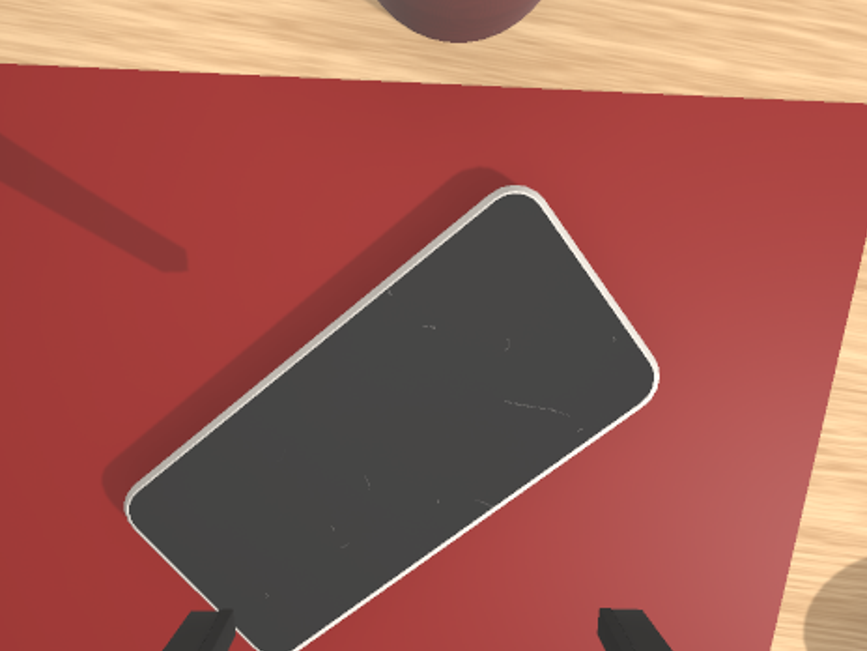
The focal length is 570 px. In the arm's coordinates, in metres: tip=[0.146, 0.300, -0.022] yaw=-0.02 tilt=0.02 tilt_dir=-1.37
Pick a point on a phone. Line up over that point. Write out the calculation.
Phone: at (398, 425)
Spot straight below the gripper: (414, 469)
Error right in the image ≈ -0.004 m
Error up in the image ≈ 0.012 m
Image right, in the arm's axes = (cos(yaw), sin(yaw)) = (cos(-0.02), sin(-0.02)) = (1.000, -0.020)
Image up, in the arm's axes = (-sin(yaw), cos(yaw)) = (0.020, 1.000)
Move = error right * image right + error up * image up = -0.004 * (1.000, -0.020) + 0.012 * (0.020, 1.000) = (-0.004, 0.012) m
Target = tip + move = (0.146, 0.300) + (-0.004, 0.012) = (0.142, 0.312) m
Distance to move = sqrt((-0.004)^2 + 0.012^2) = 0.013 m
Lined up to begin with (within 0.02 m)? 0.013 < 0.02, so yes
